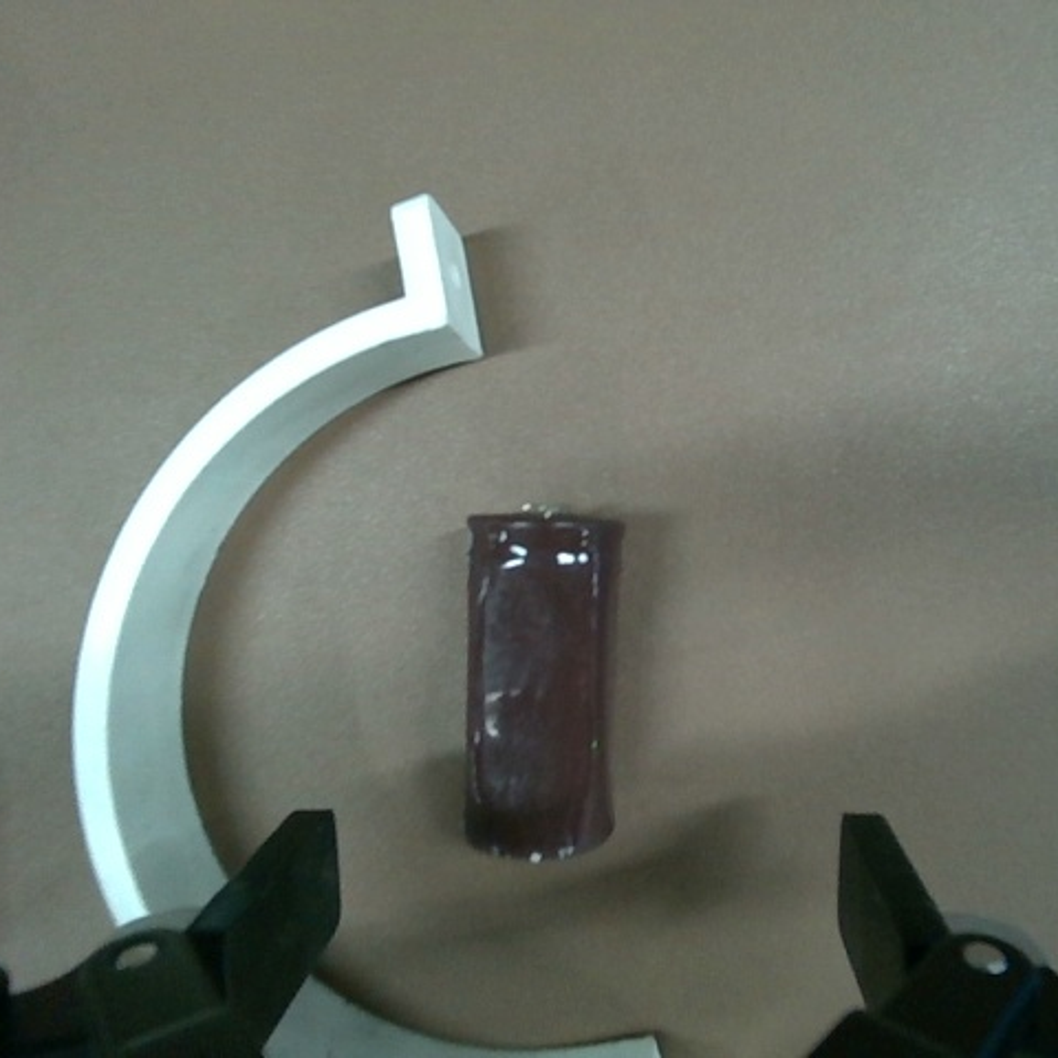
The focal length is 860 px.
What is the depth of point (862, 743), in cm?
17.9
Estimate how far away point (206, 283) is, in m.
0.17
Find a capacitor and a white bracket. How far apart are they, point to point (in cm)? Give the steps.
Capacitor: at (543, 682), depth: about 15.8 cm
White bracket: at (173, 618), depth: about 17.0 cm
Offset across the image: about 7.6 cm
Depth offset = 17.0 - 15.8 = 1.2 cm
Total distance = sqrt(offset across the image^2 + depth offset^2) = sqrt(7.6^2 + 1.2^2) = 7.7 cm
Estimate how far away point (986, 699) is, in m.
0.18
